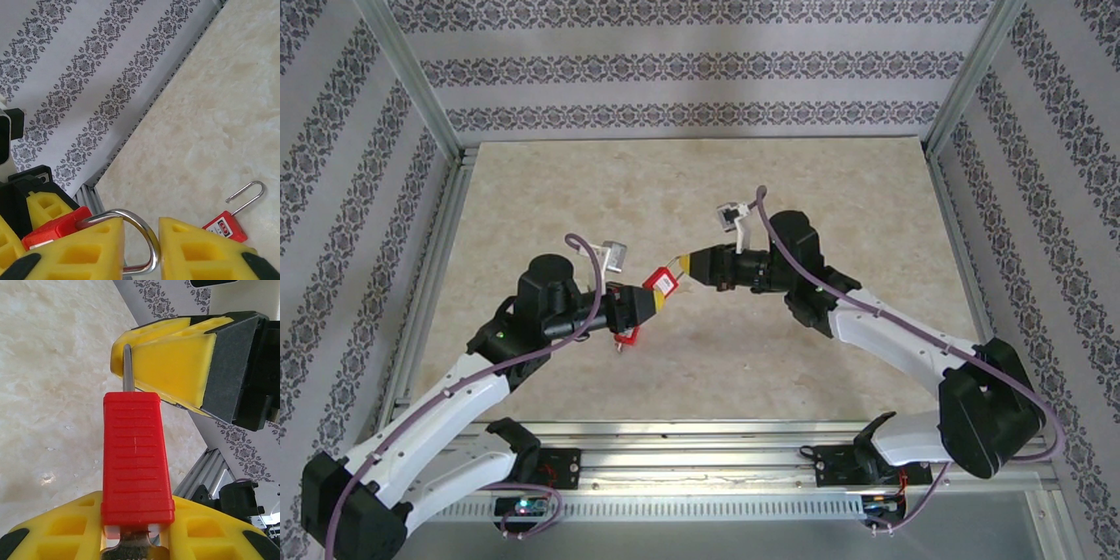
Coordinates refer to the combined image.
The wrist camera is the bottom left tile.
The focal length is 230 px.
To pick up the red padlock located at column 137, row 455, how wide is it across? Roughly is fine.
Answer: ~2 cm
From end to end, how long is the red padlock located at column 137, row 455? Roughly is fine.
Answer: ~4 cm
